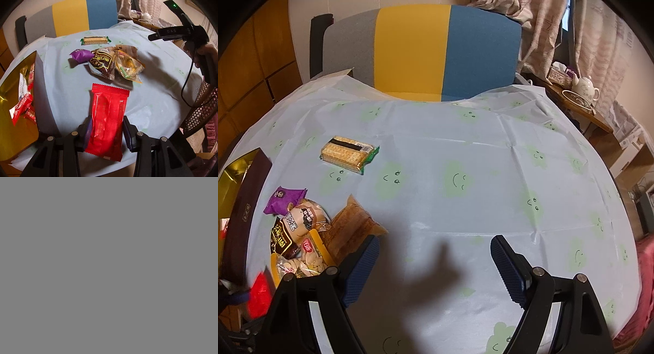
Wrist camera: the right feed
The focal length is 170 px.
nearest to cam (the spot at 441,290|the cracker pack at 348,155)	the spot at 441,290
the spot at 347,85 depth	55 cm
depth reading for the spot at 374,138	28 cm
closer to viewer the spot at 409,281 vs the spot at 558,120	the spot at 409,281
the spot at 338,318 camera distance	4 cm
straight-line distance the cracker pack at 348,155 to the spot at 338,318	24 cm
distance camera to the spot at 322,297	5 cm
